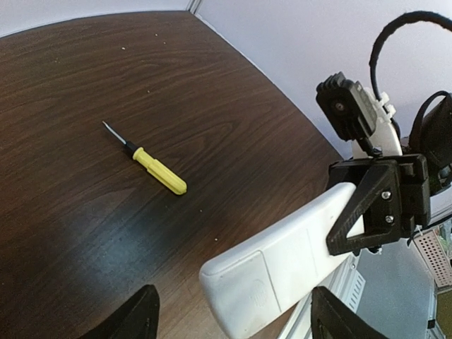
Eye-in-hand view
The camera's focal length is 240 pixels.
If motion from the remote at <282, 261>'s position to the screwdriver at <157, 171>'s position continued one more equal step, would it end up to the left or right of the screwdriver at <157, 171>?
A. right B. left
B
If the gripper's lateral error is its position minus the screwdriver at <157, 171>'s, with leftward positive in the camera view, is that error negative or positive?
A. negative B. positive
A
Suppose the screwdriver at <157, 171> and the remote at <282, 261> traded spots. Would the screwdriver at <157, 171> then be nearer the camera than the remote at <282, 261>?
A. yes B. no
A
